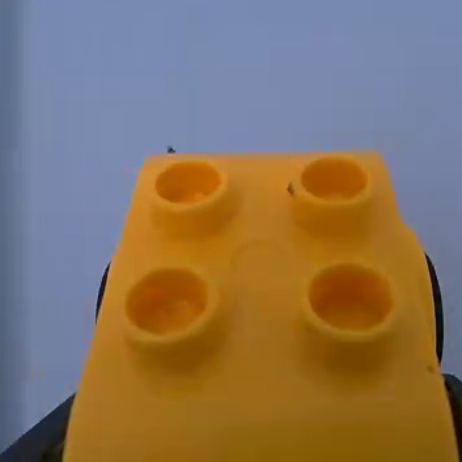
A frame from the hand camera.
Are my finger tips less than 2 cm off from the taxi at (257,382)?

nope

